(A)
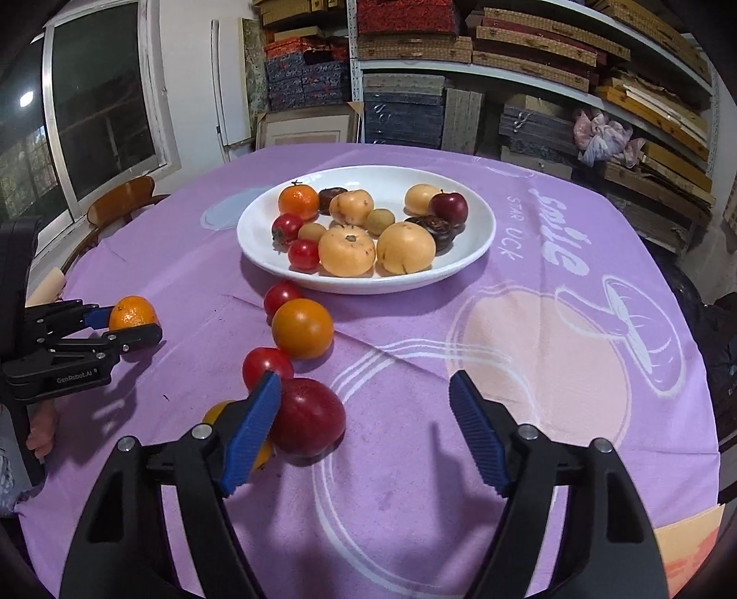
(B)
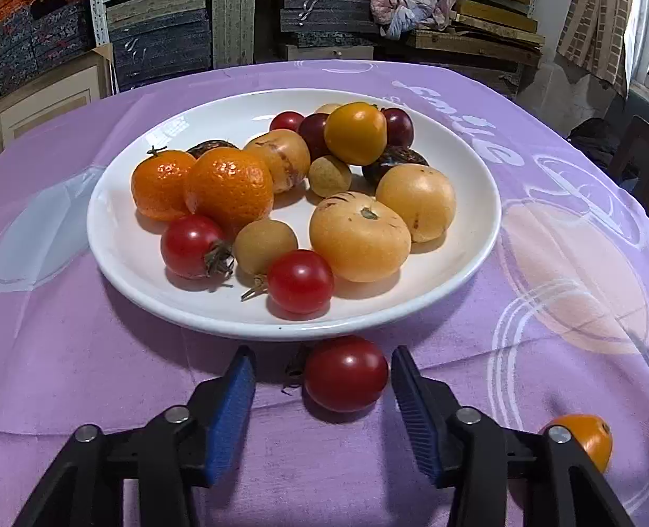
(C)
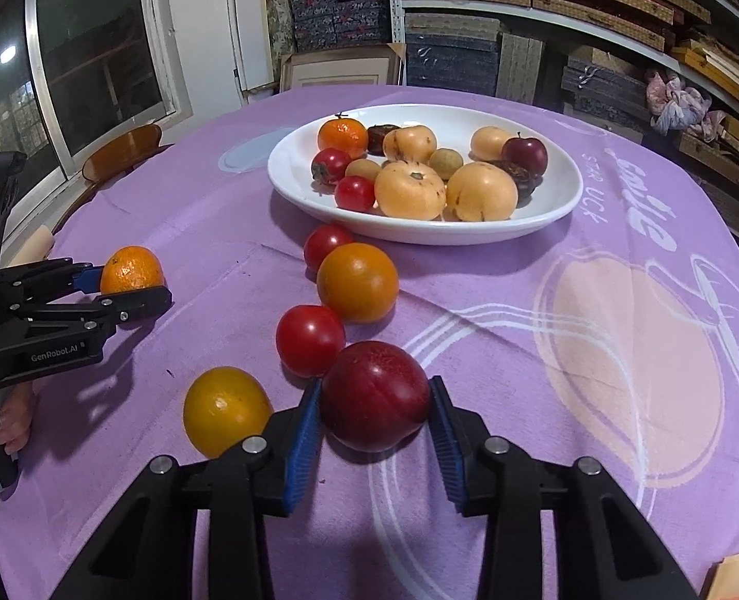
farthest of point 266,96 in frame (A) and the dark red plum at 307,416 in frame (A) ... point 266,96 in frame (A)
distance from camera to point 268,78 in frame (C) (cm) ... 127.5
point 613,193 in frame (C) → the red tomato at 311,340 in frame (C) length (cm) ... 32.7
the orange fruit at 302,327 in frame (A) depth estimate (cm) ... 15.9
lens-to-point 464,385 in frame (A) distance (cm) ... 10.0
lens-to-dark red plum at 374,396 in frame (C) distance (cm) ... 9.7
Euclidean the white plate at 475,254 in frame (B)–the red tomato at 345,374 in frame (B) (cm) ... 7.9
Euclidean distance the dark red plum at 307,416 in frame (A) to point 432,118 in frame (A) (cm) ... 136.5
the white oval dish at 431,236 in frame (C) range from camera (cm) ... 15.9
